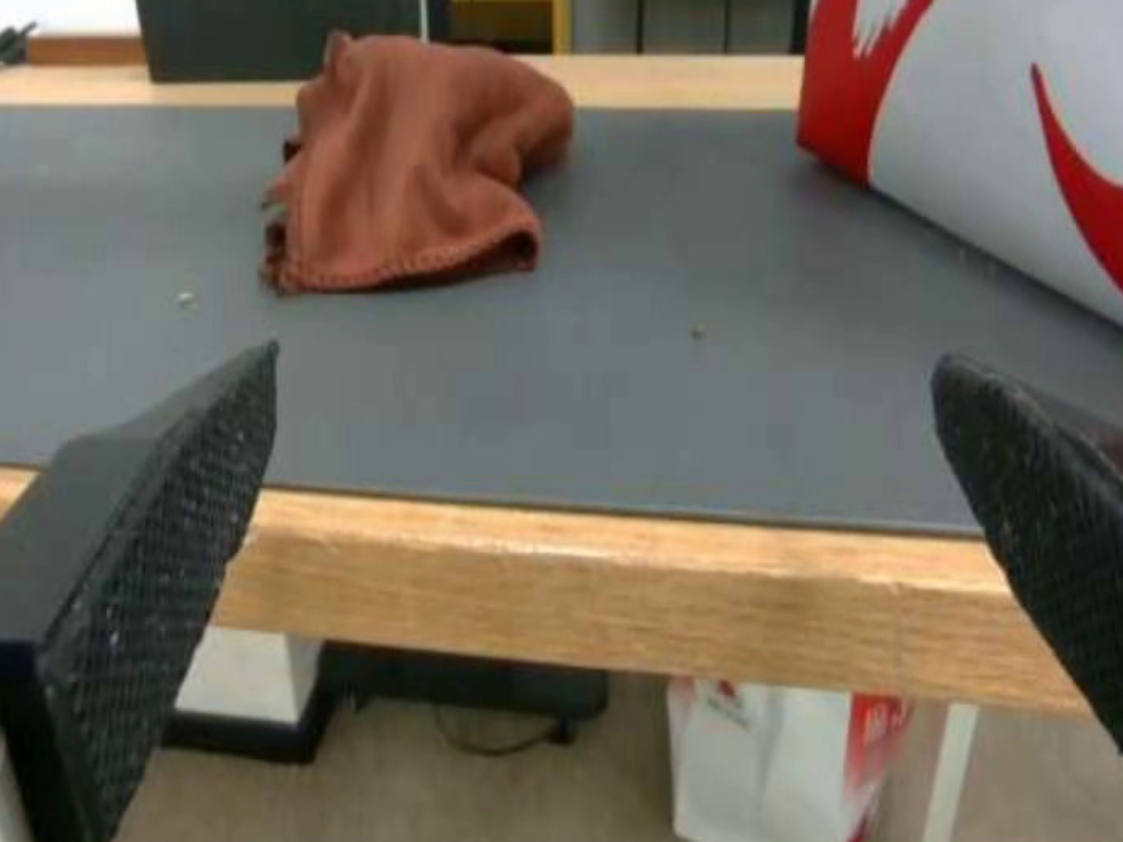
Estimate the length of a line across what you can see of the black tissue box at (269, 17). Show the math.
Real size ≈ 23.9 cm
Opposite edges: (139, 20), (420, 14)
Apparent size = √((420 − 139)² + (20 − 14)²) = 281 px
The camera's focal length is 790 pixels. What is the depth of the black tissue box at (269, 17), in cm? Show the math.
Depth = focal length × real size ÷ apparent size = 790 × 23.9 ÷ 281 = 67.2 cm
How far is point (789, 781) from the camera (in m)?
0.893
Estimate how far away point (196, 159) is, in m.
0.439
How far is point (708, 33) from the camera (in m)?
2.541
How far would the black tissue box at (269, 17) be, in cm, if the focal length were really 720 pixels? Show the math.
Depth = focal length × real size ÷ apparent size = 720 × 23.9 ÷ 281 = 61.2 cm
